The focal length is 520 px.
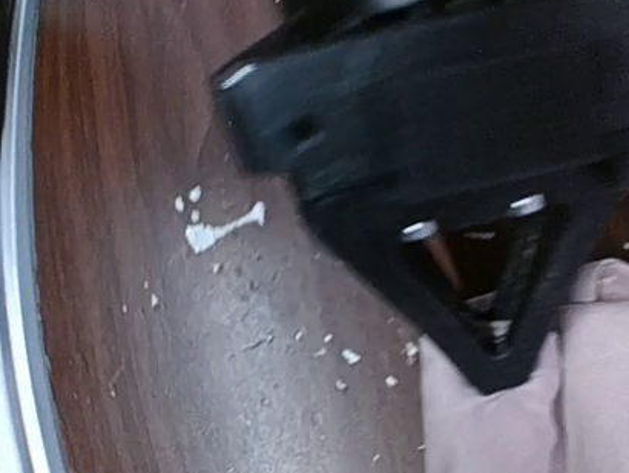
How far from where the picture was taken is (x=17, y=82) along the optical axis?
245 millimetres

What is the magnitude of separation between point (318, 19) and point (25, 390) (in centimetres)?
20.3

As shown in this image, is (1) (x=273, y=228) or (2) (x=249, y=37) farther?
(2) (x=249, y=37)

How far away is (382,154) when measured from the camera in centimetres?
8.0

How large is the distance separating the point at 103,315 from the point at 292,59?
6.38 inches

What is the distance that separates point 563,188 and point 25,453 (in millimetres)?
228

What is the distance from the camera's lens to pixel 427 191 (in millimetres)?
84

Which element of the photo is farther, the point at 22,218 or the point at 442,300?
the point at 22,218

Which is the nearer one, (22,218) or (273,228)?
(273,228)

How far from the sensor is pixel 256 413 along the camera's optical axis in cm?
17.0

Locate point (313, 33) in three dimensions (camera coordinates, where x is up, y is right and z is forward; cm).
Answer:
(3.1, -0.1, 7.5)

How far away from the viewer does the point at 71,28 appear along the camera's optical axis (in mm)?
243

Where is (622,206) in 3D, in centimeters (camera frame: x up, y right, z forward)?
(1.1, 10.2, 15.3)

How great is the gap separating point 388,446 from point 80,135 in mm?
185

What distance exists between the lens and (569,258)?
102 millimetres

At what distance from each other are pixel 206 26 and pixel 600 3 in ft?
0.614

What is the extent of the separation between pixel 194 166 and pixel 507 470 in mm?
154

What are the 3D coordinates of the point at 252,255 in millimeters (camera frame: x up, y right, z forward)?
(-7, -22, 184)

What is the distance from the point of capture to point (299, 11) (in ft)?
0.257

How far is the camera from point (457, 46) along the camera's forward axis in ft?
0.218

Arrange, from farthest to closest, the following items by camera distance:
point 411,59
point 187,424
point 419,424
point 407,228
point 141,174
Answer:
point 141,174, point 187,424, point 419,424, point 407,228, point 411,59

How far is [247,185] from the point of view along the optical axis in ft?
0.626

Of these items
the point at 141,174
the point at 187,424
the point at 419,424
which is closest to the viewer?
the point at 419,424
